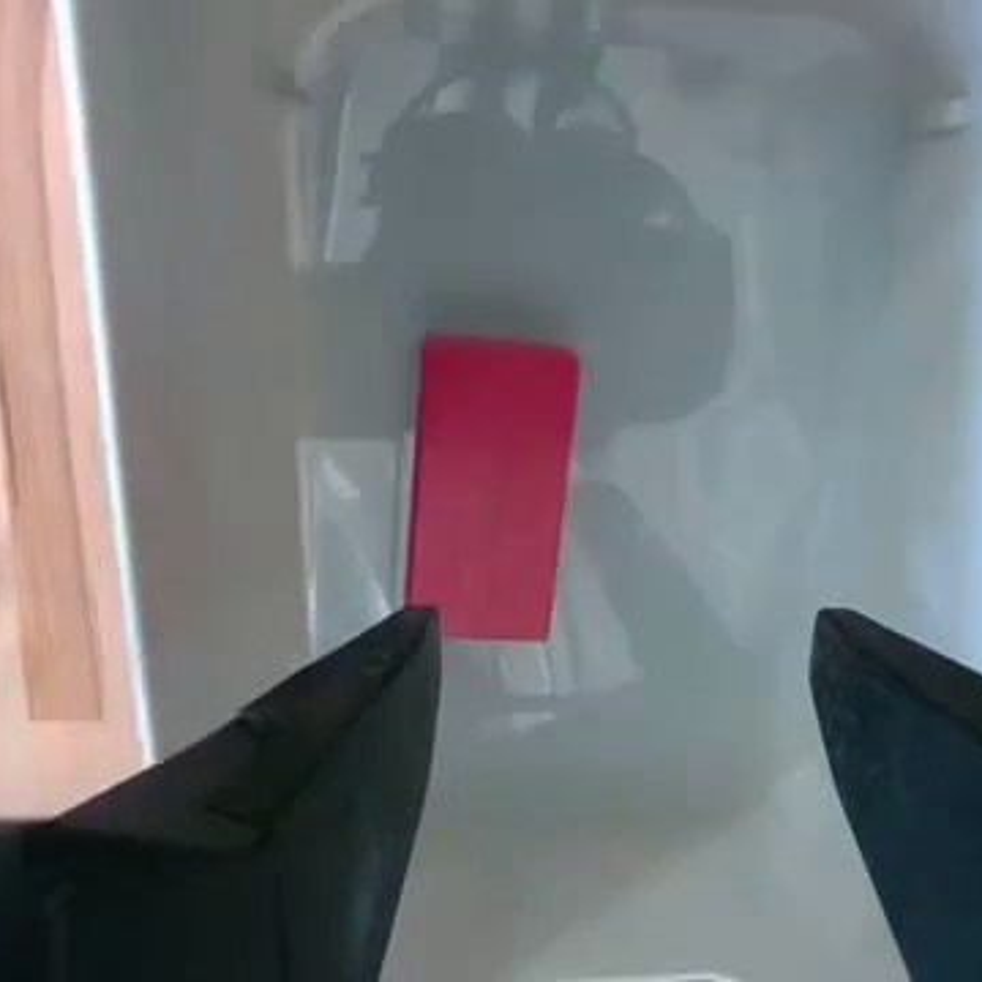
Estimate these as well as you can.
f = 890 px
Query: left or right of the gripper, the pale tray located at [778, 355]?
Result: right
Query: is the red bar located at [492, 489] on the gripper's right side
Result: nope
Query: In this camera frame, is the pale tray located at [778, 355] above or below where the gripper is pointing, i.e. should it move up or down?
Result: up
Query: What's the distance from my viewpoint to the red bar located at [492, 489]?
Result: 17.6 cm
